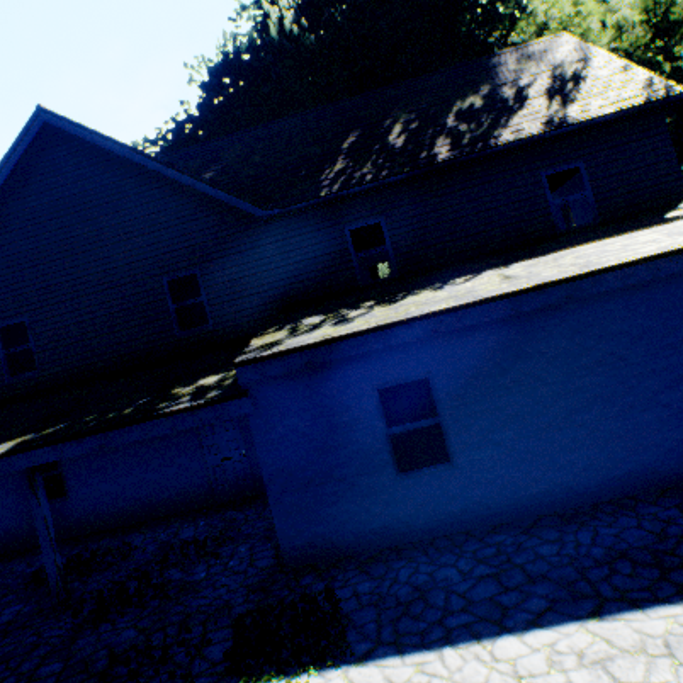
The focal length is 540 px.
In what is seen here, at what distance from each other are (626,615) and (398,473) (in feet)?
12.3

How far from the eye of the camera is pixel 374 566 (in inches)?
330

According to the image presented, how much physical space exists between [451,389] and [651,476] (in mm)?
3229

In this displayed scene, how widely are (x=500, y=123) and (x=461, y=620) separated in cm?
1191

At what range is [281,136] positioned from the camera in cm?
1752

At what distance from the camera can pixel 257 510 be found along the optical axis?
12.9m

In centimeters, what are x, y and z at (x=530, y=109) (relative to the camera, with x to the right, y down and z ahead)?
(497, -614, 1401)

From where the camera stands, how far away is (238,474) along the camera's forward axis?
1434 cm

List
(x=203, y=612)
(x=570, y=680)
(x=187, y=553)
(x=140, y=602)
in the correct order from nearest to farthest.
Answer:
(x=570, y=680), (x=203, y=612), (x=140, y=602), (x=187, y=553)

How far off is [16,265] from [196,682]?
12422 millimetres

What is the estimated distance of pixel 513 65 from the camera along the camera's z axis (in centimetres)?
1677

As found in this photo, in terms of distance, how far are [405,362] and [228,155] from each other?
11.9 metres

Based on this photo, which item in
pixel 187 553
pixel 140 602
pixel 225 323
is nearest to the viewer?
pixel 140 602

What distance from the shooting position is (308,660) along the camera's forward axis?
6448 millimetres

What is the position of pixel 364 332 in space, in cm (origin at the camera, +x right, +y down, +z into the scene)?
(35, -18, 871)

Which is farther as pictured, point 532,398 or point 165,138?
point 165,138

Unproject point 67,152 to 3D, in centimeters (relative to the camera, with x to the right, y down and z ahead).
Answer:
(-751, -520, 1437)

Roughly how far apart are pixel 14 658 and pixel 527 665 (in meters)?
7.52

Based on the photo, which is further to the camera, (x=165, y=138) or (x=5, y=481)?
(x=165, y=138)

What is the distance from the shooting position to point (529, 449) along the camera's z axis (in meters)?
8.65

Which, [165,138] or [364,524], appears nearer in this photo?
[364,524]

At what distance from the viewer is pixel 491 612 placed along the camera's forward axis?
645 centimetres

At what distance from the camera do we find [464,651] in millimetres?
5887
